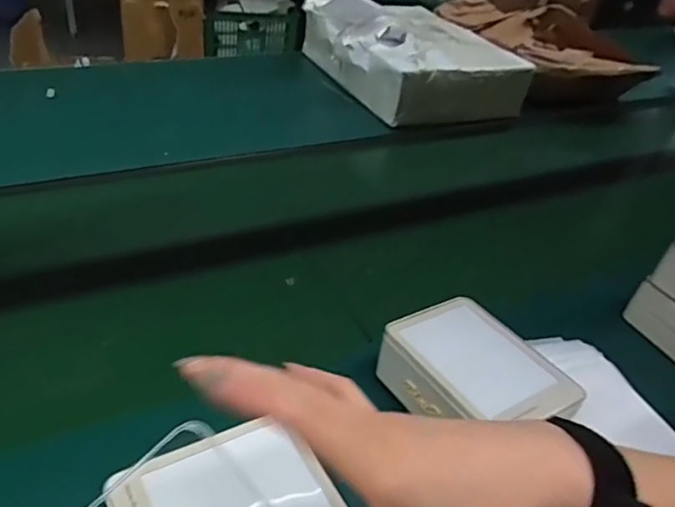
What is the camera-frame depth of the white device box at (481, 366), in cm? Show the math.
Opposite edges: (377, 377), (583, 389)
Physical size across the view ≈ 17.7 cm
Size in the image = √((583 − 377)² + (389 − 377)²) = 206 px
Focal length ≈ 560 px
Depth = focal length × physical size ÷ size in the image = 560 × 17.7 ÷ 206 = 48.1 cm
